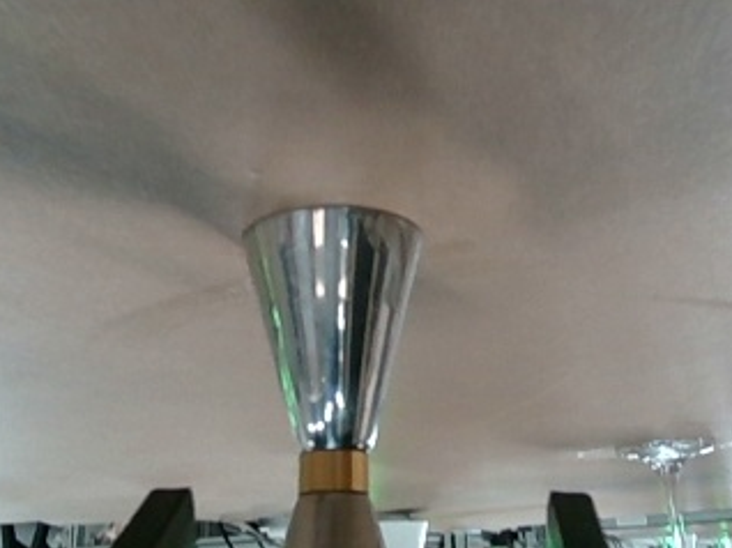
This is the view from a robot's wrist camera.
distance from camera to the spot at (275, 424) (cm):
45.6
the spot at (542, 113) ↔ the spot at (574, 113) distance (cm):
0.6
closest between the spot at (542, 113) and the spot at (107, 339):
spot at (542, 113)
